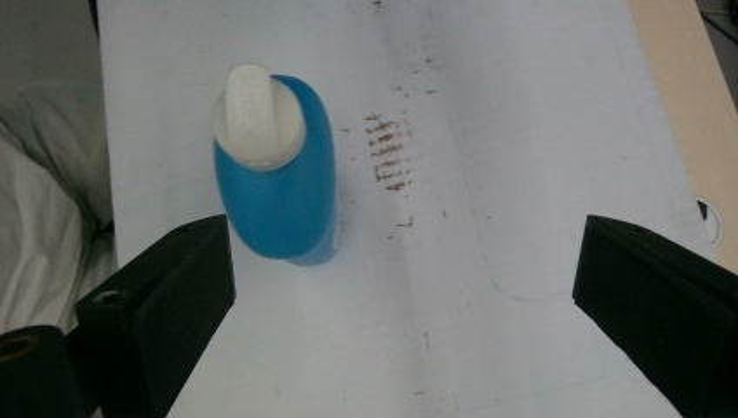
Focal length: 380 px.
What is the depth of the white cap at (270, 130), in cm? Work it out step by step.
Physical size: about 3.2 cm
Endpoints: (225, 92), (296, 153)
Apparent size = sqrt((296 - 225)^2 + (153 - 92)^2) = 94 px
Distance from the camera = focal length * physical size / apparent size = 380 * 3.2 / 94 = 12.9 cm
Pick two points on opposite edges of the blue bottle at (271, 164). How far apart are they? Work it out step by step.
Physical size: about 4.9 cm
Endpoints: (216, 167), (333, 162)
Apparent size = sqrt((333 - 216)^2 + (167 - 162)^2) = 117 px
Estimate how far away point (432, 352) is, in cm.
30.7
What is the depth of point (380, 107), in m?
0.342
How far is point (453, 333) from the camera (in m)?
0.310
